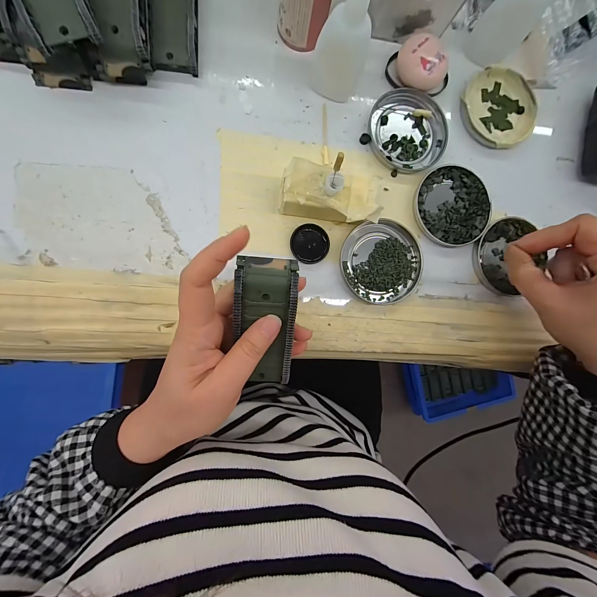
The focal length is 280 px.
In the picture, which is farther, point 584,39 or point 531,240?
point 584,39

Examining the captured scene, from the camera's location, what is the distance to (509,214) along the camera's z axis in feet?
0.948

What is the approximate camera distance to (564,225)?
209 millimetres

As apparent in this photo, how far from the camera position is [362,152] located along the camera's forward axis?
26.8cm

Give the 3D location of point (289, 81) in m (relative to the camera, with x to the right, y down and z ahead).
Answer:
(-0.009, -0.205, 0.261)

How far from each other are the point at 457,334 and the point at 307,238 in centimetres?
17.7

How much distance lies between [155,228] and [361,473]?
25.7 cm

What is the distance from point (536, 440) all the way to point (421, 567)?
18.2 centimetres

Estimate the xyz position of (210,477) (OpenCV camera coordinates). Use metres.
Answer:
(-0.056, 0.115, 0.177)

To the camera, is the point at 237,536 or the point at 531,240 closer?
the point at 237,536

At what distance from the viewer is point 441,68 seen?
0.851ft

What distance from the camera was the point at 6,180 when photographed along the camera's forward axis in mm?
225

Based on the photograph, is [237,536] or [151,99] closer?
[237,536]

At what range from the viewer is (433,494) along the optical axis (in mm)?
1085

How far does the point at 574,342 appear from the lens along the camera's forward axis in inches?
8.40

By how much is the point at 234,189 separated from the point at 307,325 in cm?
14.2

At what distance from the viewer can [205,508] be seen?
162 mm

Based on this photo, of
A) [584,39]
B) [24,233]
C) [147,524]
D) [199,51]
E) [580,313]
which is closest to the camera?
[147,524]

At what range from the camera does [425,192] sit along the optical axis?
27.5cm

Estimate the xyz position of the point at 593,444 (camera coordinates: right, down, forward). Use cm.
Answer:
(21.4, 10.6, 20.0)

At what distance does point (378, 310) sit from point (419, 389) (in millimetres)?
854

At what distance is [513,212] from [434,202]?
0.090m

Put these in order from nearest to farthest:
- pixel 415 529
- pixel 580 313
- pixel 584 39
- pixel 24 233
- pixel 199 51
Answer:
pixel 415 529
pixel 580 313
pixel 24 233
pixel 199 51
pixel 584 39
